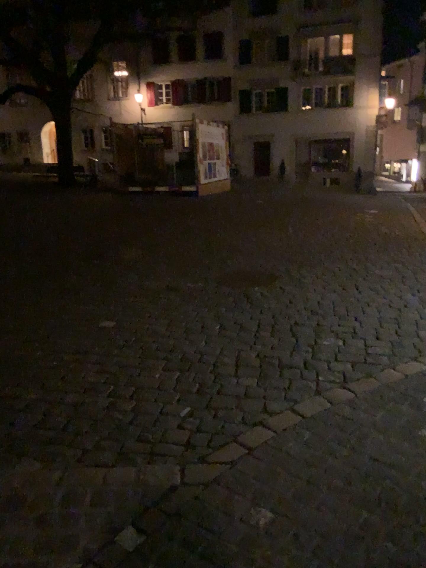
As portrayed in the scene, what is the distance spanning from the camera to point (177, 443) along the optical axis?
2385 mm

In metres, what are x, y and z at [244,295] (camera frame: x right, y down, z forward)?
(0.31, 0.17, 4.60)

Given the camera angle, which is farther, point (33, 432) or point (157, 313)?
point (157, 313)

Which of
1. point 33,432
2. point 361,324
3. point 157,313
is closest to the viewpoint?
point 33,432

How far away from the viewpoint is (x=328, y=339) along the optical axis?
349cm

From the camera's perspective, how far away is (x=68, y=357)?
11.1 feet

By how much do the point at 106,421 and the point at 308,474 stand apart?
3.74 feet

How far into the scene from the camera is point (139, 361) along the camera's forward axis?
331 centimetres

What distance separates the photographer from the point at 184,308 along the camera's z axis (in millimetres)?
4316

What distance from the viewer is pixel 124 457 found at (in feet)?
7.52

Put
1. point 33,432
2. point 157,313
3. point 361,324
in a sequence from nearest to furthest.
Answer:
point 33,432 < point 361,324 < point 157,313

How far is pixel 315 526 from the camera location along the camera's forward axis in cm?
179

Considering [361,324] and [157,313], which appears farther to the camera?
[157,313]

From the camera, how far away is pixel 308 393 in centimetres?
279

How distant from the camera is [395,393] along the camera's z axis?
8.87ft

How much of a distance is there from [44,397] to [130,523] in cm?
126

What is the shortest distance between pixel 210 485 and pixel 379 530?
2.29ft

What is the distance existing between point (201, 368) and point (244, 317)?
3.15ft

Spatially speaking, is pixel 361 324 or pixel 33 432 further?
pixel 361 324

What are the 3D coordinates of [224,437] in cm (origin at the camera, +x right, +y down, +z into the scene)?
(6, 82, 242)

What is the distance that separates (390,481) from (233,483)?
0.67 meters

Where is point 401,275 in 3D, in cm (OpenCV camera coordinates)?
(198, -3, 491)

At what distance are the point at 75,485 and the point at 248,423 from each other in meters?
0.92
